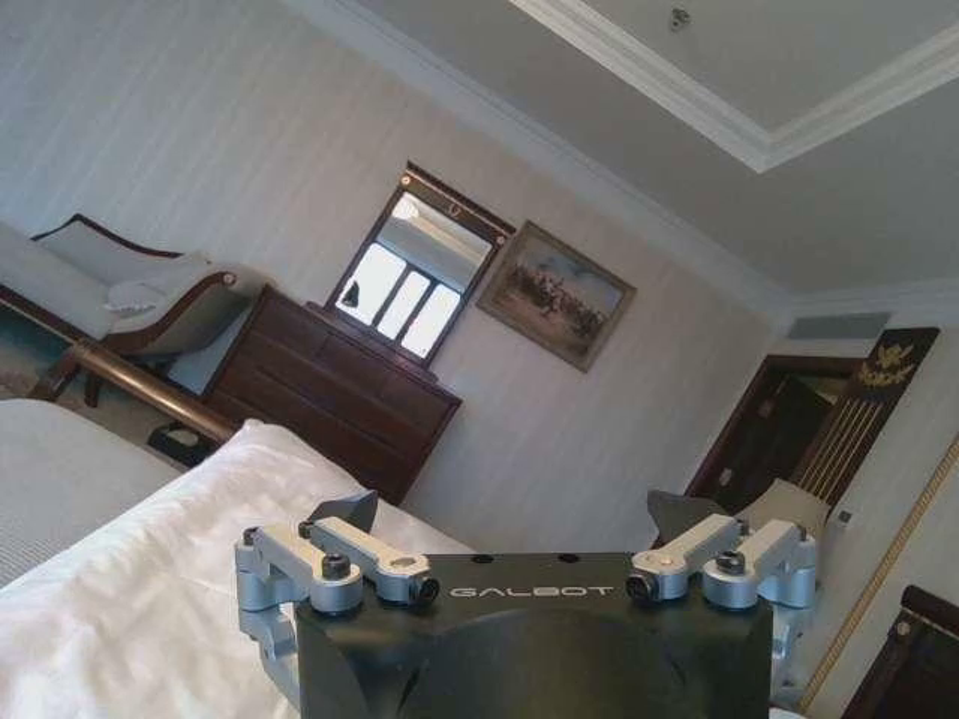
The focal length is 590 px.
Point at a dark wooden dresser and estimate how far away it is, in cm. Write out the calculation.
Position in the image: (331, 394)
Edge pixels: (234, 343), (435, 445)
Size in the image = √((435 − 234)² + (445 − 343)²) = 225 px
Real size ≈ 112.4 cm
Distance from the camera = focal length × real size / size in the image = 590 × 112.4 / 225 = 294.7 cm
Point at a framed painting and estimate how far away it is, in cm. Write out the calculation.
Position in the image: (558, 294)
Edge pixels: (496, 259), (611, 333)
Size in the image = √((611 − 496)² + (333 − 259)²) = 137 px
Real size ≈ 82.5 cm
Distance from the camera = focal length × real size / size in the image = 590 × 82.5 / 137 = 355.3 cm
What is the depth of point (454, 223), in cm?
343.1
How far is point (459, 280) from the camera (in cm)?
346.1
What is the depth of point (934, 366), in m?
2.482
